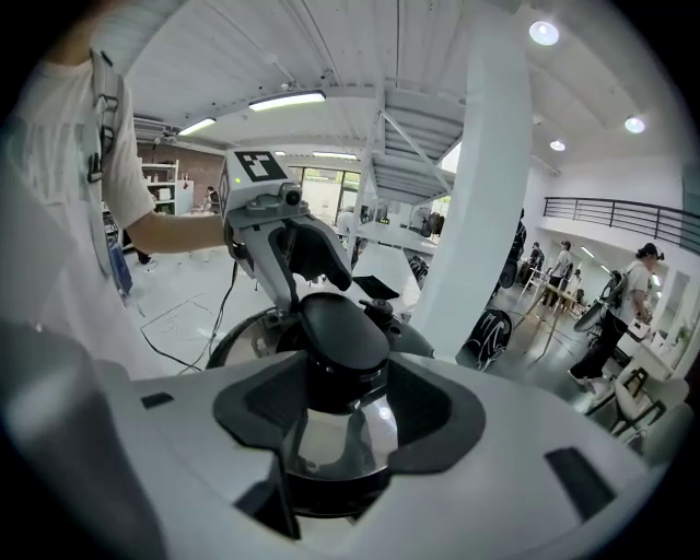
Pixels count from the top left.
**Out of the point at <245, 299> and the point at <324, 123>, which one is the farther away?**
point at <324, 123>

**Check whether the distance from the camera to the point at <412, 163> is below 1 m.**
yes

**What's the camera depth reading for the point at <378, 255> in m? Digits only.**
2.09

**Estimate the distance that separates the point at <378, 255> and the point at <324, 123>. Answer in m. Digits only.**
3.10

